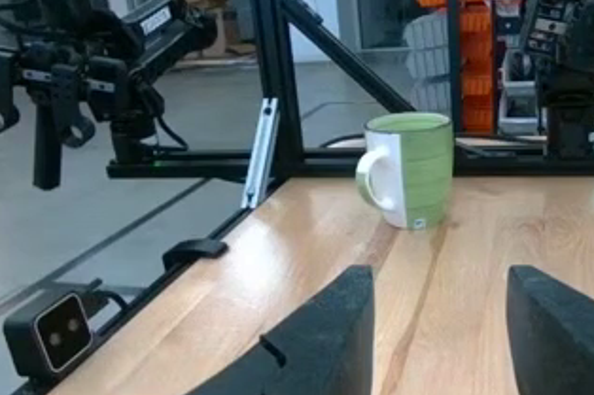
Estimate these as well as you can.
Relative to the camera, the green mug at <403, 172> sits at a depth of twenty-three inches.
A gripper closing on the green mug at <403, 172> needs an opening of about four inches.
